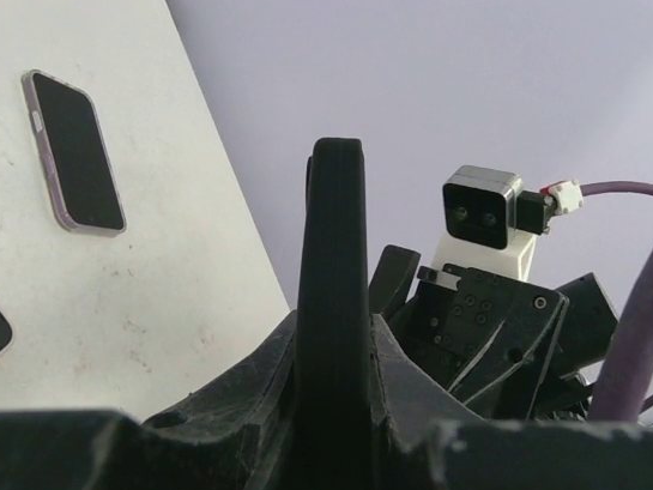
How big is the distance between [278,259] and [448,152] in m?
0.324

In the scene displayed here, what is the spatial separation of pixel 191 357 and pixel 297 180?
384mm

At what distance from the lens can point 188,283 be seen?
593 millimetres

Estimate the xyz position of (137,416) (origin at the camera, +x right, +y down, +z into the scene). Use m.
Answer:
(-0.162, 0.148, 0.449)

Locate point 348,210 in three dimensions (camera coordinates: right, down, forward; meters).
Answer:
(0.004, -0.006, 0.097)

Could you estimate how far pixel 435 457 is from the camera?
0.032 metres

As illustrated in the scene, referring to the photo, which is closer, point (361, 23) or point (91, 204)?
point (91, 204)

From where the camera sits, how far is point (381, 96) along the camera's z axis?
80.3 cm

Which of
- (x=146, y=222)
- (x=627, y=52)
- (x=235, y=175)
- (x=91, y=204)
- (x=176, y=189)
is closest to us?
(x=91, y=204)

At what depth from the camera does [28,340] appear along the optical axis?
0.380m

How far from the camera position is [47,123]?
46.6cm

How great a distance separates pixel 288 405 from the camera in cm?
8.6

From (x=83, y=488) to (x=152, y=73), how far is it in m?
0.729

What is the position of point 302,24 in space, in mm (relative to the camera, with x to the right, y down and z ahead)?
(-36, -341, 819)

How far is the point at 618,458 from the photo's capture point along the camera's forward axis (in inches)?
1.21

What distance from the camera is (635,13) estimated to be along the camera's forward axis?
0.713 m

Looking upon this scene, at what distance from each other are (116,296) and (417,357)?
0.308 metres

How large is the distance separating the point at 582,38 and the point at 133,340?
2.336ft

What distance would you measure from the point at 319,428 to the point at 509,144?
76.3 centimetres

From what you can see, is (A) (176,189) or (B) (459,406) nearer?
(B) (459,406)

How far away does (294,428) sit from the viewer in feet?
0.283

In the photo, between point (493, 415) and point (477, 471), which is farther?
point (493, 415)

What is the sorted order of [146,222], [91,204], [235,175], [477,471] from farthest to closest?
[235,175] → [146,222] → [91,204] → [477,471]
